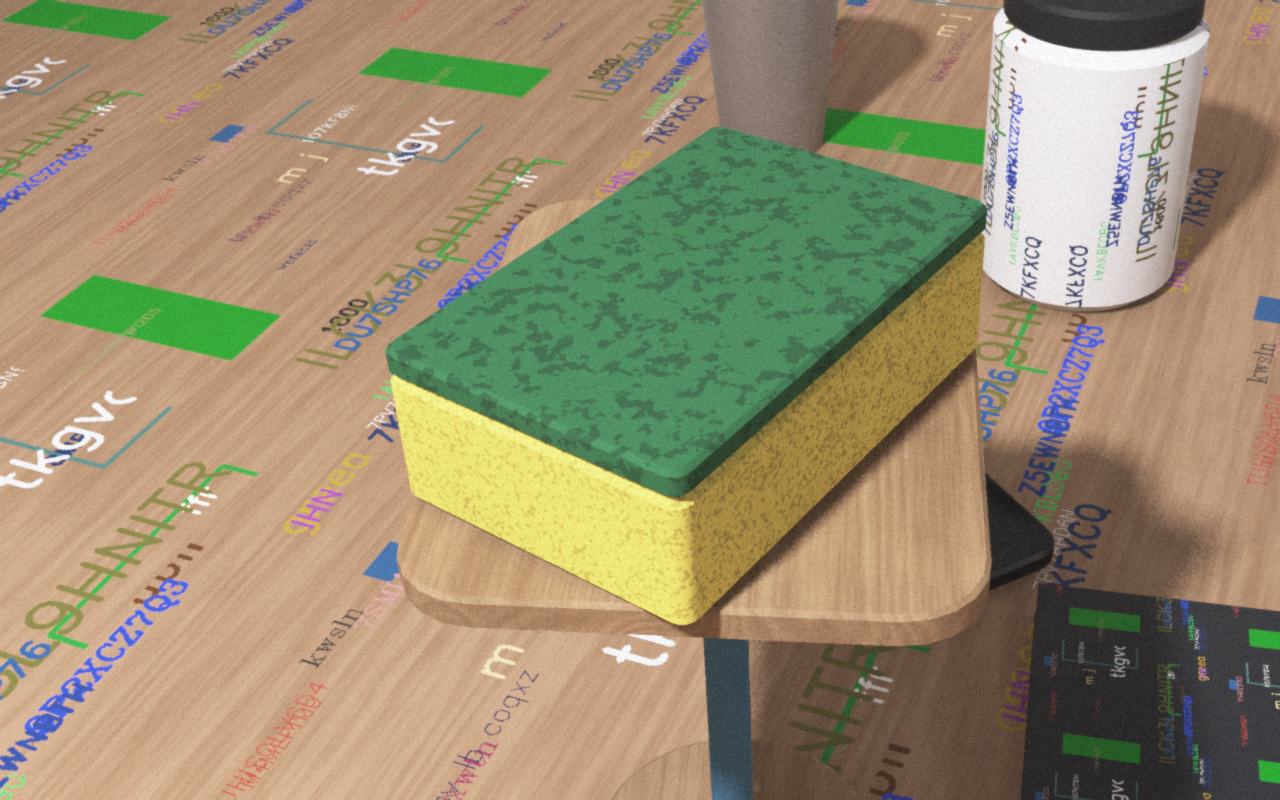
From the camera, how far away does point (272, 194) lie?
788 millimetres

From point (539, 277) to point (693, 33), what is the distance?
0.623 metres

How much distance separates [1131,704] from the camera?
471 mm

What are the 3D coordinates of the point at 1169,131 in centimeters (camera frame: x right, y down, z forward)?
(20.1, -10.2, 61.5)

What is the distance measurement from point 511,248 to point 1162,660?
236mm

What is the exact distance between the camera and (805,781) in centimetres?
46.3

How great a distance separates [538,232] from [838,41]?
0.527m

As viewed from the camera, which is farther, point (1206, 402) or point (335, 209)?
point (335, 209)

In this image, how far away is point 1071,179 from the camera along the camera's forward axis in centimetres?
62.3

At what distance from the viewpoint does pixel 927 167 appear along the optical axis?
76.9cm

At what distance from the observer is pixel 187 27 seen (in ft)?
3.165

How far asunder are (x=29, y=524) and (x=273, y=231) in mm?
214

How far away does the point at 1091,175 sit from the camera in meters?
0.619

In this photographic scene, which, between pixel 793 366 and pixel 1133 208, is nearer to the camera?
pixel 793 366

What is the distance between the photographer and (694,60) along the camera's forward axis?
0.883 m

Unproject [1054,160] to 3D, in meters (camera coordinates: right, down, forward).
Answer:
(0.159, -0.092, 0.621)

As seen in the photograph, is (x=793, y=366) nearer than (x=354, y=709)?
Yes
